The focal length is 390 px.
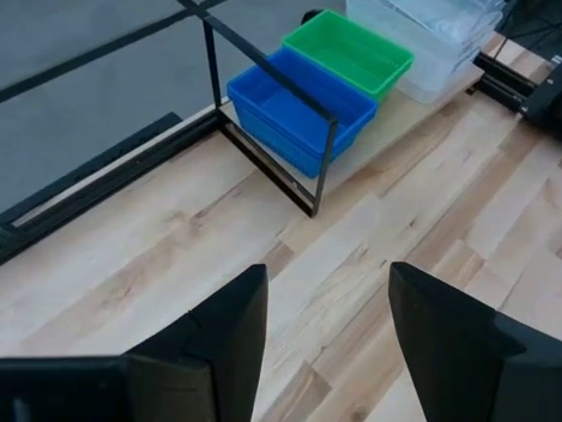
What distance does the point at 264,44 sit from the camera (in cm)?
216.0

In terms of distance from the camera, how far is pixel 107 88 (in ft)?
6.035

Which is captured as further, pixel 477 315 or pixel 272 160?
pixel 272 160

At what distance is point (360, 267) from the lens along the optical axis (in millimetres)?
485

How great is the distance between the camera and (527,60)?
74.4 cm

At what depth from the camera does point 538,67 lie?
28.81 inches

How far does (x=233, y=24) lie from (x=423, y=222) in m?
2.073

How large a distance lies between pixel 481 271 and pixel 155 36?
208.7 centimetres

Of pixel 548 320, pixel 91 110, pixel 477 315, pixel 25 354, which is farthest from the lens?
pixel 91 110

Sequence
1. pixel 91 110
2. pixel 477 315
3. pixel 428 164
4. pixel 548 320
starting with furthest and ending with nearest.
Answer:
1. pixel 91 110
2. pixel 428 164
3. pixel 548 320
4. pixel 477 315

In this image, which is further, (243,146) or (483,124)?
(483,124)

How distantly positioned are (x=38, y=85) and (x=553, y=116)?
2.005 meters

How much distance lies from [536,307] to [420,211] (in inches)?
7.34

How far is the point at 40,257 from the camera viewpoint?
45.9 cm

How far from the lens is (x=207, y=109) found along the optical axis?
0.596 metres

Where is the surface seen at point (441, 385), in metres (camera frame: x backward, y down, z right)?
(-0.076, 0.035, 0.032)

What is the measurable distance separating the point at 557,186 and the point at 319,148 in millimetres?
422

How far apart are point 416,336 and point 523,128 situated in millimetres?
702

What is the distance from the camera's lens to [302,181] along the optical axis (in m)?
0.492

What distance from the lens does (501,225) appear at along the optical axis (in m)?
0.538

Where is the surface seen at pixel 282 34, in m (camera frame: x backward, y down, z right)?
(-2.228, -1.014, 0.009)

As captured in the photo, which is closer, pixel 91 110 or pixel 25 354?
pixel 25 354

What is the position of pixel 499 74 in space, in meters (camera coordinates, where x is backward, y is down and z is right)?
(-0.698, -0.250, 0.401)
